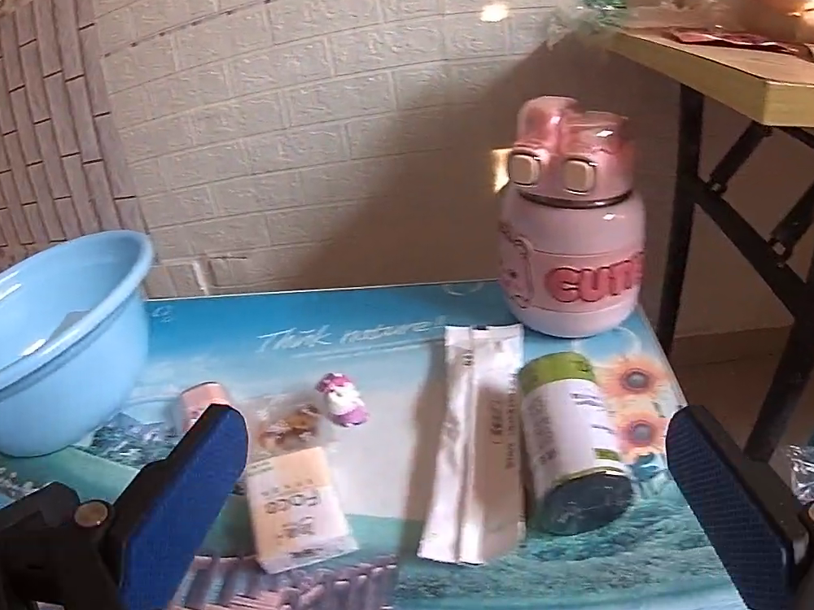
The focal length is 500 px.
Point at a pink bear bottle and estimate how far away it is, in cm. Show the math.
Pixel: (570, 206)
Endpoints: (565, 337), (580, 105)
Span in the image = √((580 - 565)² + (337 - 105)²) = 232 px
Real span ≈ 16.0 cm
Depth = focal length · real span / span in the image = 500 · 16.0 / 232 = 34.5 cm
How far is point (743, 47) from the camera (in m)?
0.360
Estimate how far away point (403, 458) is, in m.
0.270
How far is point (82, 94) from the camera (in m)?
0.785
